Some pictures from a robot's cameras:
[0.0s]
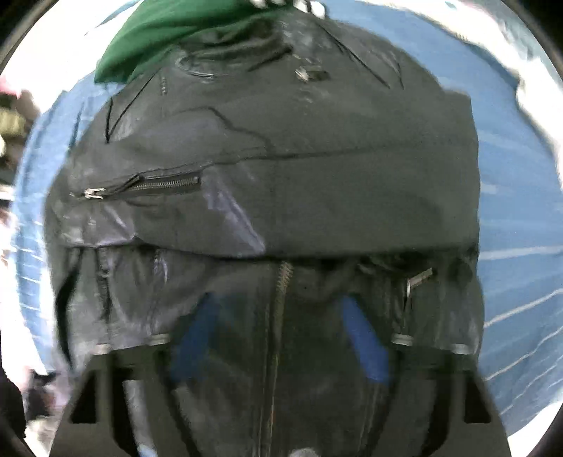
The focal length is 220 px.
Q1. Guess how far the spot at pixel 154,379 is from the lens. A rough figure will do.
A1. Roughly 5 cm.

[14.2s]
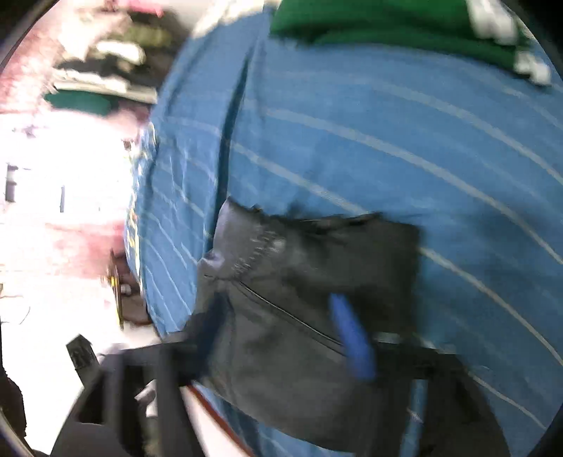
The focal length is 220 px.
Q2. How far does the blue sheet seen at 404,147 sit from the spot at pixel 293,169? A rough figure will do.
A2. I'd say 8 cm.

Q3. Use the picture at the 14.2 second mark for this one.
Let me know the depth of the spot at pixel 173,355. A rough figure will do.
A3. Close to 6 cm.

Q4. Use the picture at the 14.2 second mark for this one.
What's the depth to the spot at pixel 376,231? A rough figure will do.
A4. Somewhere near 10 cm.

